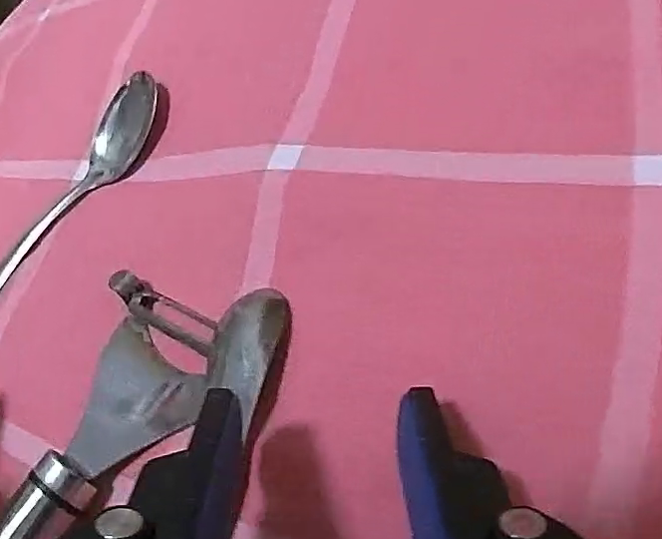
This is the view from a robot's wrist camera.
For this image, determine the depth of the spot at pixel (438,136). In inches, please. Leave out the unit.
6.4
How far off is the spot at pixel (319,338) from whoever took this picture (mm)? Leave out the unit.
147
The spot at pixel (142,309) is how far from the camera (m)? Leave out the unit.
0.177
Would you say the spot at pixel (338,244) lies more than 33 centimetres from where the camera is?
Nope.
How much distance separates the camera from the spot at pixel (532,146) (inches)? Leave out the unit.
5.8
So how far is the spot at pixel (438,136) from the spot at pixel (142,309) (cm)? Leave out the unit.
9.9
